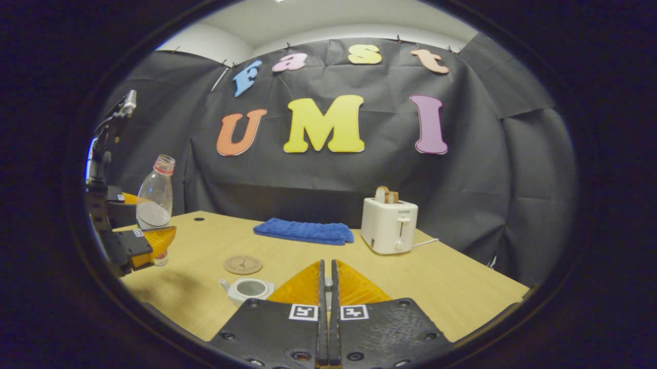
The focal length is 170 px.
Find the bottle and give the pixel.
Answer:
[153,202]

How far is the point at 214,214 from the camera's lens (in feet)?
2.70

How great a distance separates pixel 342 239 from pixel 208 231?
0.52m

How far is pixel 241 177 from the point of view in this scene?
31.22 inches

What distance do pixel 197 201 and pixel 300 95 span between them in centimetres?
93.4

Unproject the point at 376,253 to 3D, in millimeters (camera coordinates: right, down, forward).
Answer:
(151, 182, 469)

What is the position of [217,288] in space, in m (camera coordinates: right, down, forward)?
(-0.208, 0.191, 0.229)

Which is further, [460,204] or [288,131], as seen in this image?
[288,131]

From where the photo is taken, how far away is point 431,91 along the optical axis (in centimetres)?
51.9

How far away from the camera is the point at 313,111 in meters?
0.70

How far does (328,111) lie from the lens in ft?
2.22

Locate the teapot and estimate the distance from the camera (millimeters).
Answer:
[250,288], 186 millimeters

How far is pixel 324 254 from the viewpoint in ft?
1.53

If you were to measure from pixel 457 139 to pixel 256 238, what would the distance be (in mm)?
927

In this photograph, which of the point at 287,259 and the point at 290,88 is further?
the point at 290,88

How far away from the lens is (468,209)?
0.55 m

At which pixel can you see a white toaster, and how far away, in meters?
(389,225), 0.437 meters

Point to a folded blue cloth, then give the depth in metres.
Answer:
(302, 231), 0.637 metres

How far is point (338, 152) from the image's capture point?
692 millimetres

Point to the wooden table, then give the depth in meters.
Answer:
(451, 287), 0.231 meters

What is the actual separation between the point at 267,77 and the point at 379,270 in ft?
4.07

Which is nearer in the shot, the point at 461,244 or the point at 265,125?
the point at 461,244
